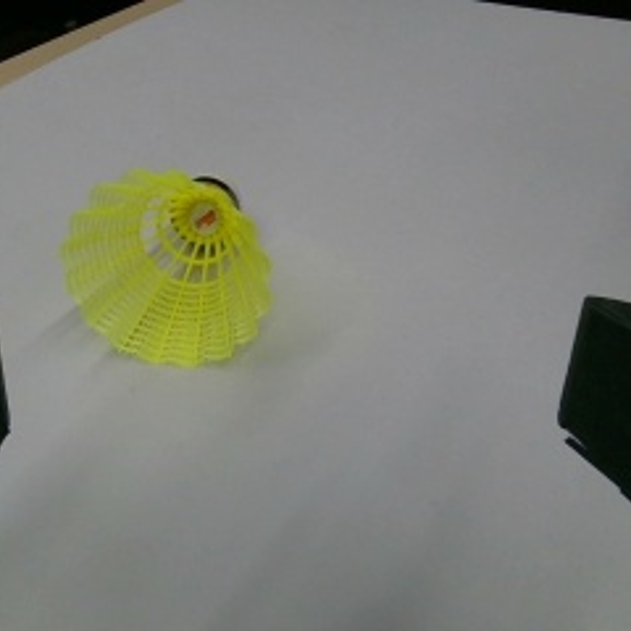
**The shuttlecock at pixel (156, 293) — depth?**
8 inches

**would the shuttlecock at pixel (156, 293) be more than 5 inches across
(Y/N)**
N

